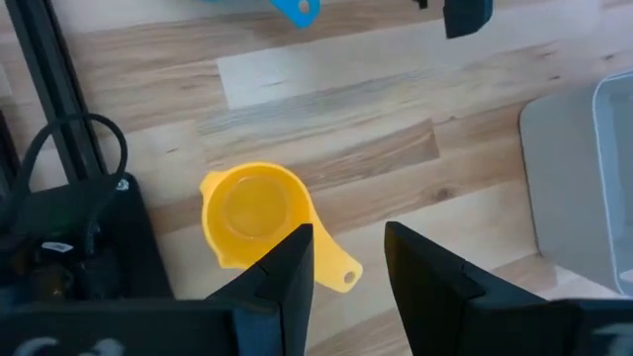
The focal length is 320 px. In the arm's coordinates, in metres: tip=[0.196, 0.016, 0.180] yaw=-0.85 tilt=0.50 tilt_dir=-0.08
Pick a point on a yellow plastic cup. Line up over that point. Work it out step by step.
Yellow plastic cup: at (258, 206)
Where the gripper would land: (256, 202)
Offset right in the picture ≈ 0.002 m
Offset up in the picture ≈ -0.003 m
Picture right, in the arm's axes = (cos(yaw), sin(yaw)) = (cos(-0.85), sin(-0.85)) = (0.660, -0.751)
Picture up, in the arm's axes = (-sin(yaw), cos(yaw)) = (0.751, 0.660)
Move = offset right × picture right + offset up × picture up = 0.002 × (0.660, -0.751) + (-0.003) × (0.751, 0.660) = (-0.001, -0.003) m
Goal = tip + move = (0.196, 0.016) + (-0.001, -0.003) = (0.195, 0.013) m
Length of the move = √((-0.001)² + (-0.003)²) = 0.003 m
Already lined up (within 0.02 m)? 0.003 < 0.02, so yes
